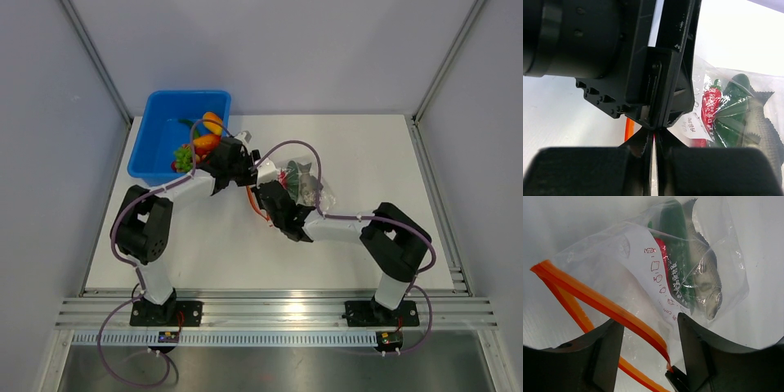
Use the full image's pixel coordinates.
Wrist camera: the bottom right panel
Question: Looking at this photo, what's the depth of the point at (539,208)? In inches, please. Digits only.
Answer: 6.5

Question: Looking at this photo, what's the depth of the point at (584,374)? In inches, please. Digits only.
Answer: 2.5

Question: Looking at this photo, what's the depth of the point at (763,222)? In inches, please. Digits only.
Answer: 16.1

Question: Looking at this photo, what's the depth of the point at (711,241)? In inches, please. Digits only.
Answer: 12.2

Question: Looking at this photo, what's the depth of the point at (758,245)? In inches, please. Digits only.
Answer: 16.1

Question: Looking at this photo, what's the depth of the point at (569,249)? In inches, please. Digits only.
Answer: 7.2

